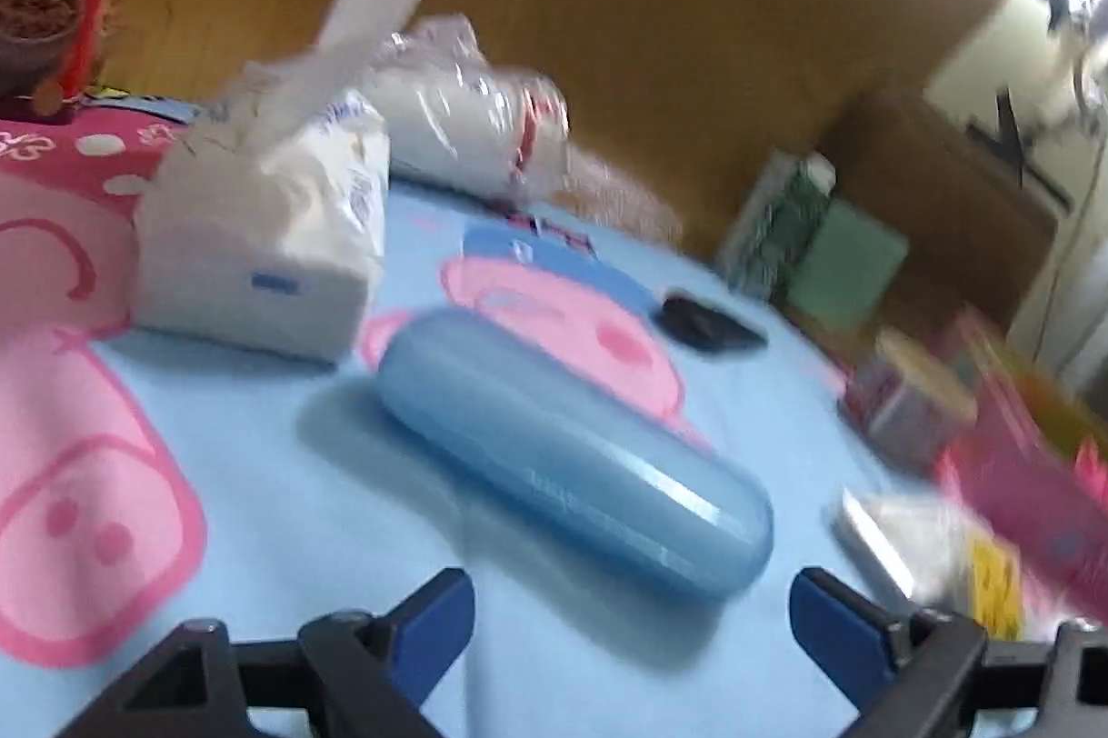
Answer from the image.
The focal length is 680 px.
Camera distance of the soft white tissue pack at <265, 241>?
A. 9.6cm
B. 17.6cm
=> B.
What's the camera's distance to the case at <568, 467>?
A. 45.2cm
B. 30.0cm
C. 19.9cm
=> C.
